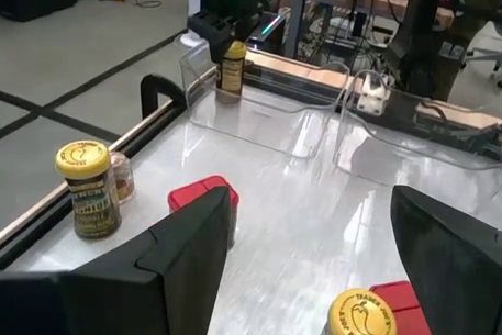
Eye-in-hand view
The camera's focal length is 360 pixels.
I want to know the distance between the gripper fingertips and the small jar at (120, 160). Measure in inches. Answer: about 14.8 inches
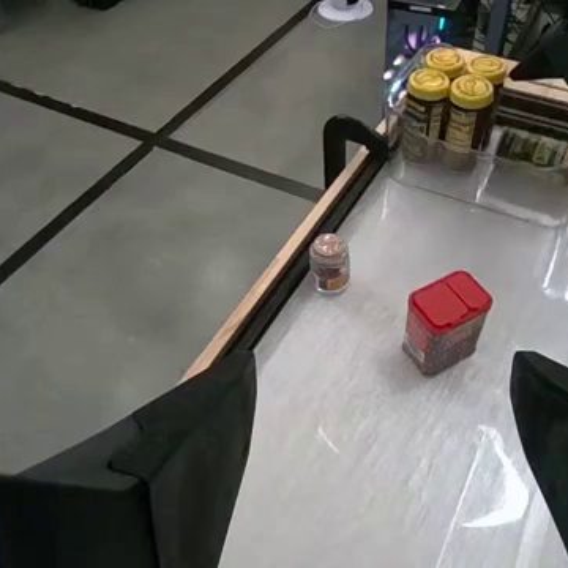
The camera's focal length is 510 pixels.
I want to know the distance between the gripper fingertips and the small jar at (330, 253). Measure in inches. Answer: about 16.0 inches
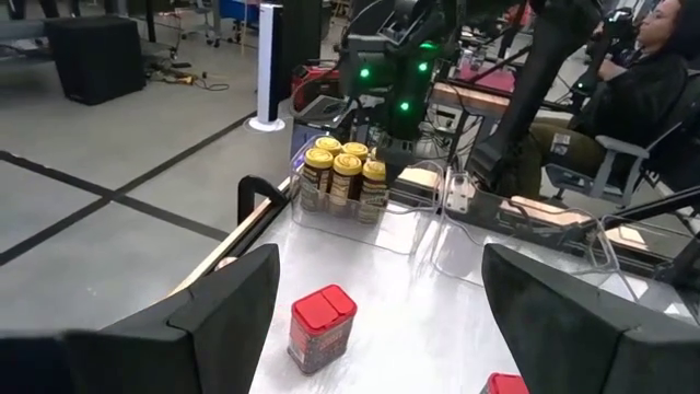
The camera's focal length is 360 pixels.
I want to know the distance between the gripper fingertips and the red paprika tin at (324, 311). Measure in inches. Answer: about 11.6 inches
